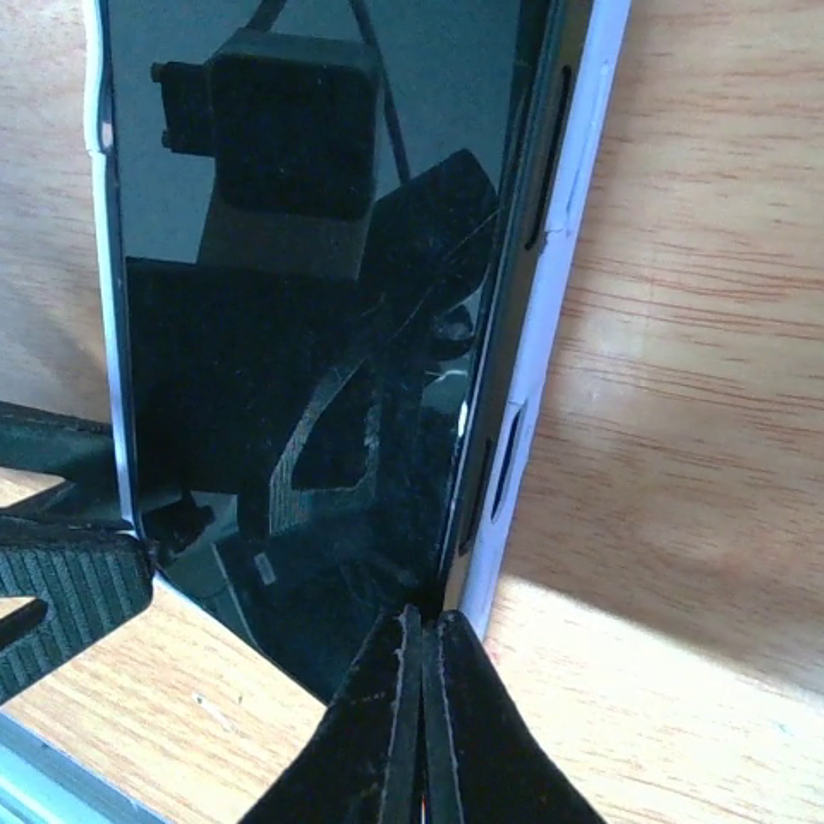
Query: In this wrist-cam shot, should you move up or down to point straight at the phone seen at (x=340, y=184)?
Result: Up
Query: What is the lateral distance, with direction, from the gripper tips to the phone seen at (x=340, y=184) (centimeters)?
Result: 1.1 cm to the left
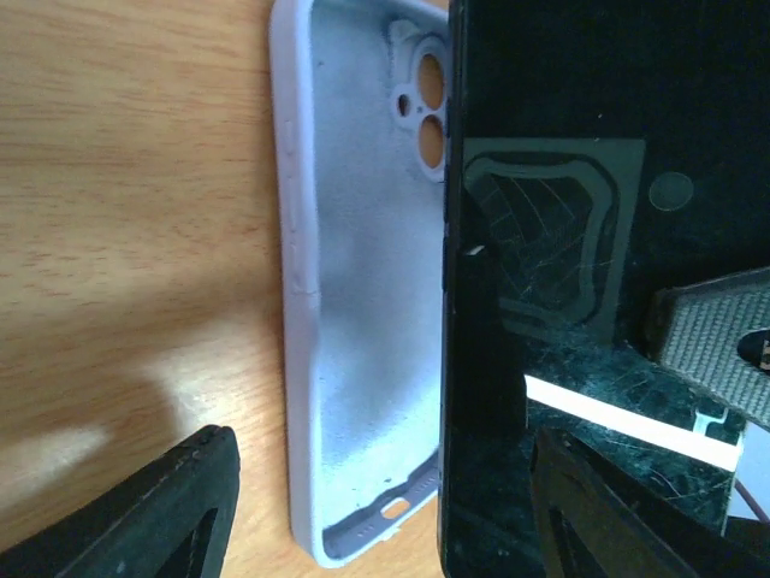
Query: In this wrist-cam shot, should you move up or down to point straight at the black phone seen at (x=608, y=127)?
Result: Up
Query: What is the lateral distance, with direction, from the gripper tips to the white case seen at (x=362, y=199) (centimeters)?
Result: 0.7 cm to the left
